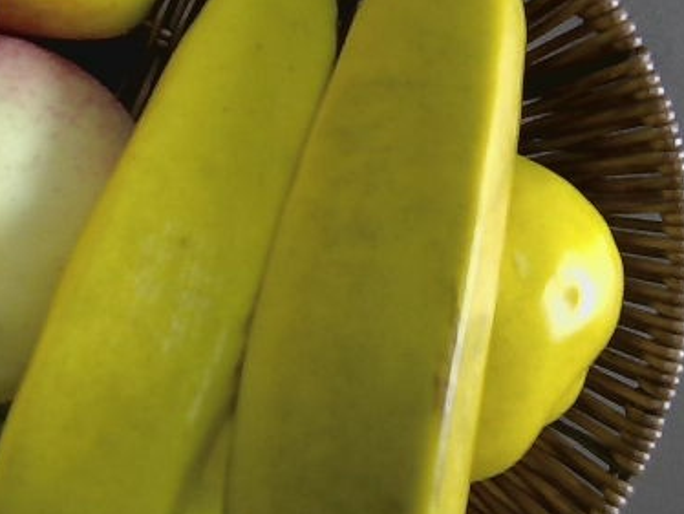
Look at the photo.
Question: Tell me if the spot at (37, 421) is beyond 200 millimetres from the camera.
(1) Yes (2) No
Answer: 2

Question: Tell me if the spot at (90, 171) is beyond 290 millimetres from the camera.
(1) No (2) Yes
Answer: 1

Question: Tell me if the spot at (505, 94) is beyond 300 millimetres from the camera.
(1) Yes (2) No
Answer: 2

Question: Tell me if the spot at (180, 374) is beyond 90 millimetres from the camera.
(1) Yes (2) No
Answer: 1

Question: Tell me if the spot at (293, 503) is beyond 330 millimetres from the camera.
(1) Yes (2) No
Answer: 2

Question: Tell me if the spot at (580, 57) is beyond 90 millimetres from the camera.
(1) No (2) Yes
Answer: 2

